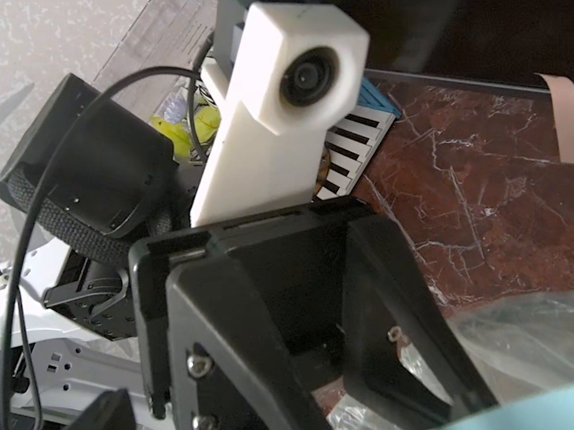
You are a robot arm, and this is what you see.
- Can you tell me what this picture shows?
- It shows black robotic gripper parts and a white-housed camera in front of a reddish-brown marbled surface, with cables, clear plastic and a black-and-white keyboard-like item nearby.
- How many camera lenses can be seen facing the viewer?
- There is one lens facing the viewer.
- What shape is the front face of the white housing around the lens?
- It is roughly hexagonal, with a round lens set in it.
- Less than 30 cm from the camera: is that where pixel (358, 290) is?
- Yep.
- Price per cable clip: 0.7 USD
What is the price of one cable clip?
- 0.7 USD
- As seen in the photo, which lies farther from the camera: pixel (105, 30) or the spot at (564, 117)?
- Pixel (105, 30).
